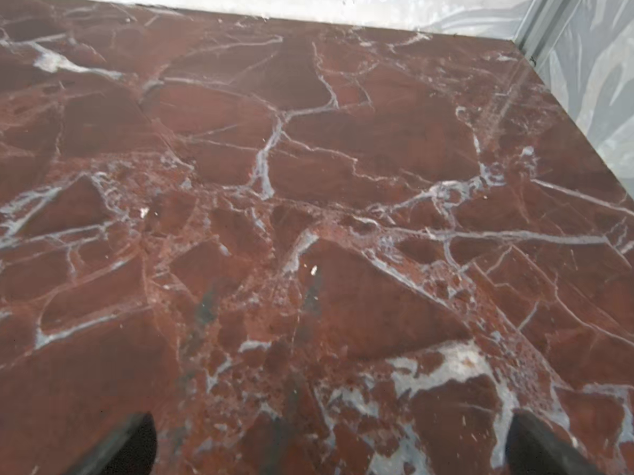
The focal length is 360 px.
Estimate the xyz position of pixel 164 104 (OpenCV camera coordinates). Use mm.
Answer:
(-111, -92, 265)

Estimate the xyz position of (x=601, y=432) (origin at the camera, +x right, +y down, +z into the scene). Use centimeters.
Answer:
(13.3, 8.5, 16.8)

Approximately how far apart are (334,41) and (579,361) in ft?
1.02

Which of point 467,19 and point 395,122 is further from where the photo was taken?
point 467,19

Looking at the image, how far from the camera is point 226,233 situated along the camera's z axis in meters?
0.21

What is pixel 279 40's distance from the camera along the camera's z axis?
33.4 centimetres

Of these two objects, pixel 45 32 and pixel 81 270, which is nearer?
pixel 81 270

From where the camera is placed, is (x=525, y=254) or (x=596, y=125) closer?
(x=525, y=254)

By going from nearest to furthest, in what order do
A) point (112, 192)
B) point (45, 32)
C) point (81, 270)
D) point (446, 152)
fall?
1. point (81, 270)
2. point (112, 192)
3. point (446, 152)
4. point (45, 32)

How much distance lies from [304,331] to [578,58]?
41.8 cm

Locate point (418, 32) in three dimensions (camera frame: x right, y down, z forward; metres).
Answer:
(0.110, -0.208, 0.380)

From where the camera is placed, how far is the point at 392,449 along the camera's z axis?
15.5 cm

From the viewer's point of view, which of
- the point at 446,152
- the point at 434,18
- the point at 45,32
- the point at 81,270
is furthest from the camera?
the point at 434,18

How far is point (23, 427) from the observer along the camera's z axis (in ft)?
0.48

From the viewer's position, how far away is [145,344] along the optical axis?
168mm

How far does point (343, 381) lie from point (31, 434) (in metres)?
0.12

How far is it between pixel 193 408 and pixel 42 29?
1.065 feet

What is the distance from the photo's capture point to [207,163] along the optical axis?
235mm

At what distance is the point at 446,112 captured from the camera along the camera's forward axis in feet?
0.98

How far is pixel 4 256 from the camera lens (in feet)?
0.61

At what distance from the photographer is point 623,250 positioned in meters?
0.23

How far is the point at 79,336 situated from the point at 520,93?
1.252 feet

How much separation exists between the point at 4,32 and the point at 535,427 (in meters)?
0.42
